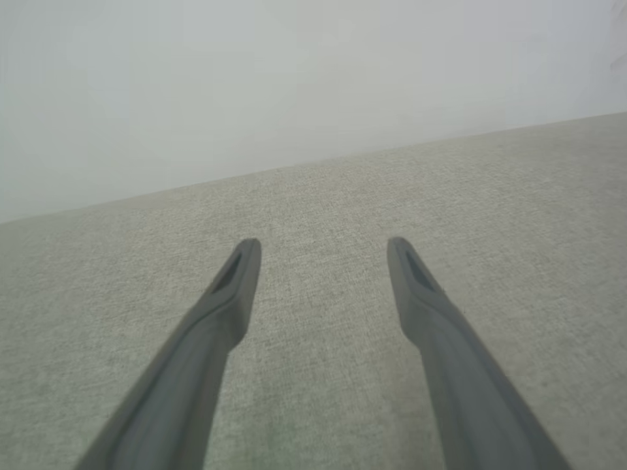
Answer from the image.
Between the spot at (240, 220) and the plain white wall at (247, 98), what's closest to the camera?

The spot at (240, 220)

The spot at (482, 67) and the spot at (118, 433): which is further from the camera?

The spot at (482, 67)

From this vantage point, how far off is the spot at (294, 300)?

17.4 cm

